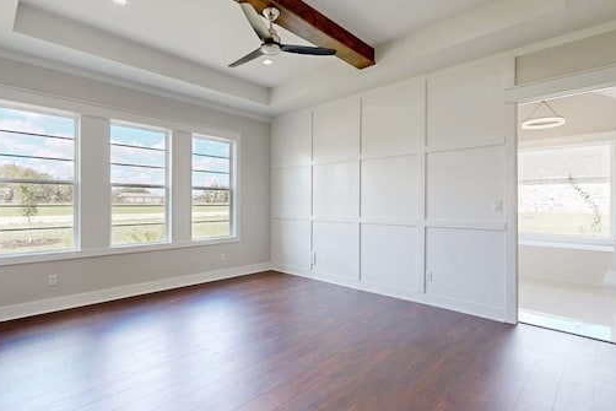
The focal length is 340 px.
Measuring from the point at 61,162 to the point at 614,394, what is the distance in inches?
220

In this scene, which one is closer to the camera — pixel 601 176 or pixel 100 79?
pixel 100 79

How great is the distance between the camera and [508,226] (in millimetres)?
3856

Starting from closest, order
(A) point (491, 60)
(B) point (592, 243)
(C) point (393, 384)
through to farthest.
1. (C) point (393, 384)
2. (A) point (491, 60)
3. (B) point (592, 243)

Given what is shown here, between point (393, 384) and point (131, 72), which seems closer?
point (393, 384)

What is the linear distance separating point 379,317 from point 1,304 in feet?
13.7

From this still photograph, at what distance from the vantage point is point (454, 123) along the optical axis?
4238mm

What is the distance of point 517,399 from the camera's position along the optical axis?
2.37 metres

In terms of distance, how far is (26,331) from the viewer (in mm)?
3098

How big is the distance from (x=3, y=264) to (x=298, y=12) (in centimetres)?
406

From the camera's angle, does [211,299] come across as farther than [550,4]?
Yes

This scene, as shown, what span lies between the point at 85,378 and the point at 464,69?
15.9 feet

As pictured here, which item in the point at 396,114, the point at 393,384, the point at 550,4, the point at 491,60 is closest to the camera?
the point at 393,384

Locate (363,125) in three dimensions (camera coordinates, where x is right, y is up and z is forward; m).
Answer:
(0.81, 1.20, 5.11)

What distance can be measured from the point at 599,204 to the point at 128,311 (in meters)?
7.66

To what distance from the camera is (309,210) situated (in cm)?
584

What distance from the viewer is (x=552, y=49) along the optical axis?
11.8 feet

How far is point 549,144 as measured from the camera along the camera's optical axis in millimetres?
6670

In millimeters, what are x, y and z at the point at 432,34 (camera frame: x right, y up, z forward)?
(1332, 1858, 3768)

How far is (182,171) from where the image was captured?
5072 mm

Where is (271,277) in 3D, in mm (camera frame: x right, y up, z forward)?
(-649, -1243, 5761)

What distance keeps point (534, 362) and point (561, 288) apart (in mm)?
3093

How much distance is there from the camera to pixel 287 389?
92.5 inches
